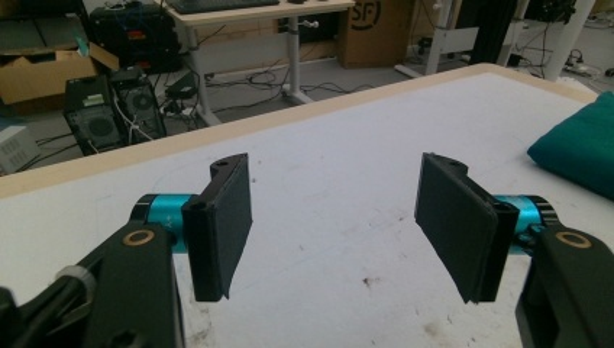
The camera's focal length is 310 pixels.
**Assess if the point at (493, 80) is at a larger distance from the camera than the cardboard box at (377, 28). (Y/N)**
N

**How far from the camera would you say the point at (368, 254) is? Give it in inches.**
~10 inches

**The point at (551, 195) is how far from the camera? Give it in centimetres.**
~31 centimetres

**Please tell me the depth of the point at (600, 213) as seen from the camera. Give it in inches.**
~11 inches

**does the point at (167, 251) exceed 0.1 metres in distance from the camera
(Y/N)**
N

